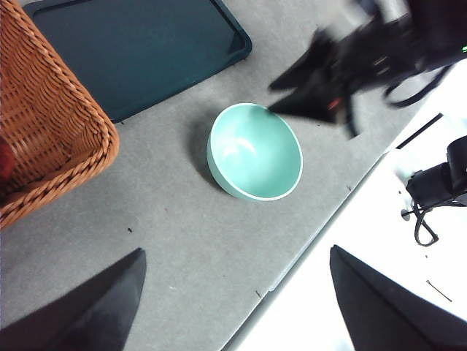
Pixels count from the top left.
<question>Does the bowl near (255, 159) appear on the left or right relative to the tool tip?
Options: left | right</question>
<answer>right</answer>
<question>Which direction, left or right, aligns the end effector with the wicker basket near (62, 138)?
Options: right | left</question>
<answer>left</answer>
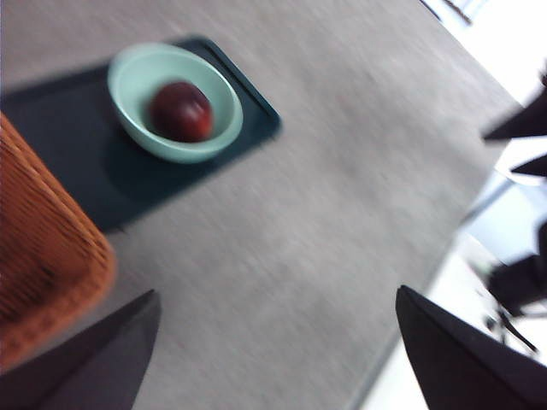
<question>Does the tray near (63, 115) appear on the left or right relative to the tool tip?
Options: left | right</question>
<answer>left</answer>
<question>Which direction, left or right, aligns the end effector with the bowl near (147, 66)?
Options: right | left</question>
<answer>left</answer>
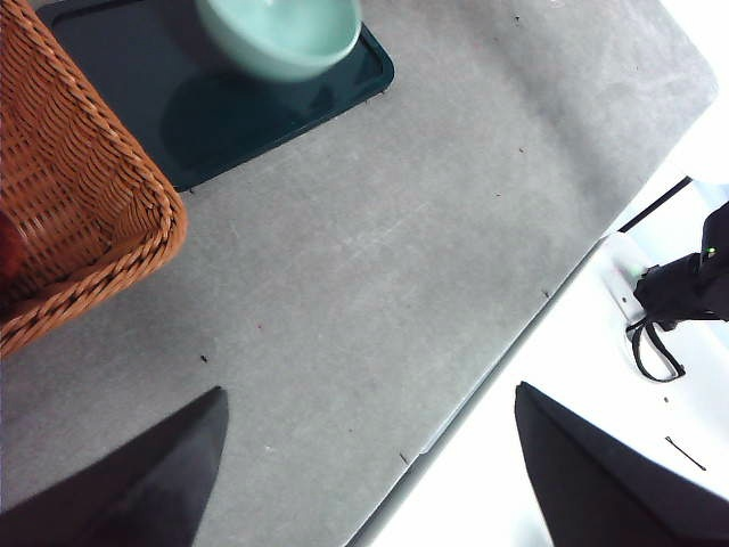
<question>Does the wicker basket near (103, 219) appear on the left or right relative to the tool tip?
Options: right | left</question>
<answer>left</answer>
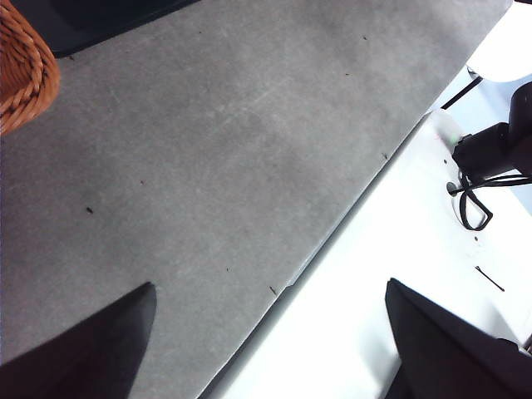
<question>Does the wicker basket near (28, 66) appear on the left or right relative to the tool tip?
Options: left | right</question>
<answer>left</answer>
